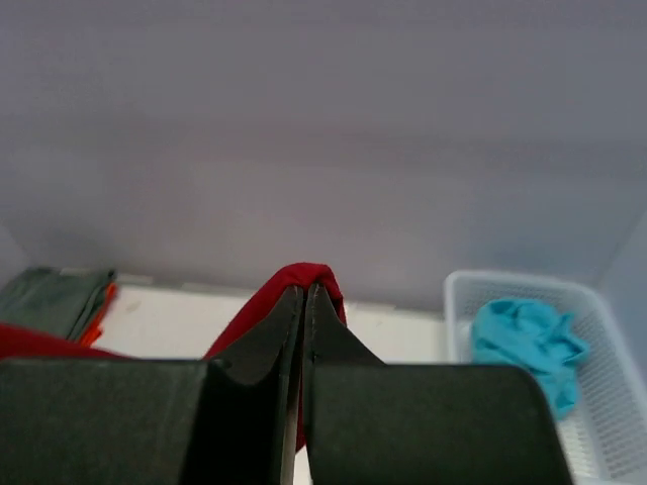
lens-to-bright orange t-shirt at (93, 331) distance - 76.5 cm
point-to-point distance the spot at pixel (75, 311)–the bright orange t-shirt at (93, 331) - 5.3 cm
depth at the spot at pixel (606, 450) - 56.2 cm
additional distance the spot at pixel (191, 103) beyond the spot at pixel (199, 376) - 55.4 cm
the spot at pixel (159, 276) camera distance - 87.4 cm
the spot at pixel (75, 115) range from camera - 63.3 cm
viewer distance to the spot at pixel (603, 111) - 50.2 cm
